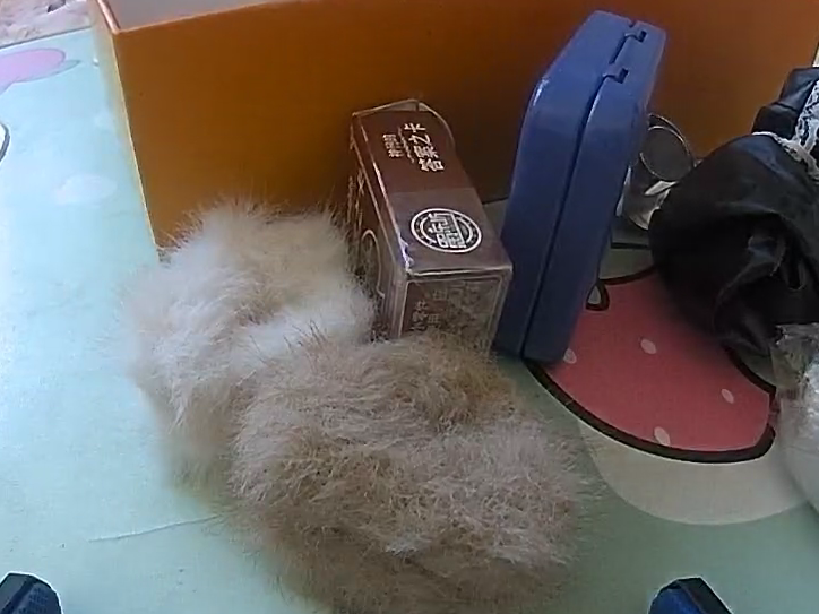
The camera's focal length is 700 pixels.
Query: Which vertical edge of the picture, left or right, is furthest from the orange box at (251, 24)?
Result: right
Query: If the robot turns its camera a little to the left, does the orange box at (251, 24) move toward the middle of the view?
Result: yes
